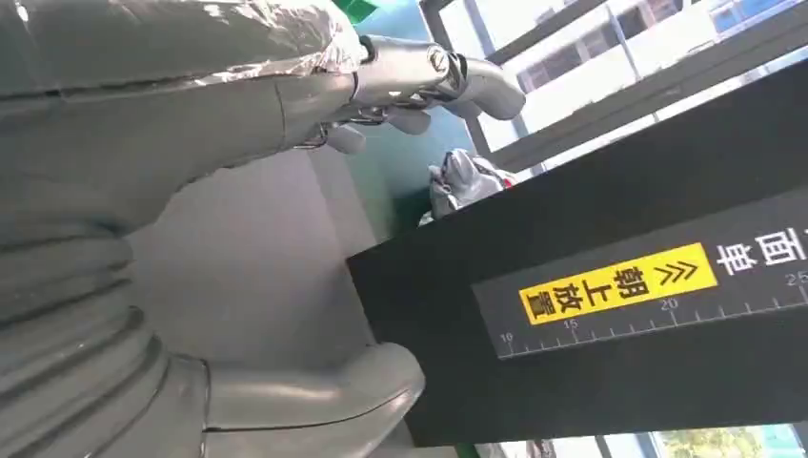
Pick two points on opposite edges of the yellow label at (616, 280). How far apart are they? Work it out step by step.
True span: about 2.3 cm
Opposite edges: (613, 265), (622, 307)
Apparent span = sqrt((622 - 613)^2 + (307 - 265)^2) = 43 px
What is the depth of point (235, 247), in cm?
24.8
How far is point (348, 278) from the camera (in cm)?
31.7
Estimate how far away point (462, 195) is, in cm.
46.2
